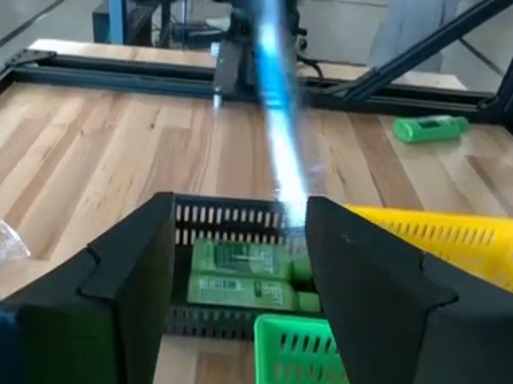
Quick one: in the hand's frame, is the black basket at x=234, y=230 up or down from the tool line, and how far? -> down by 14.1 centimetres
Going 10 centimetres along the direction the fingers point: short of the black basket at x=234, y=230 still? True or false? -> true
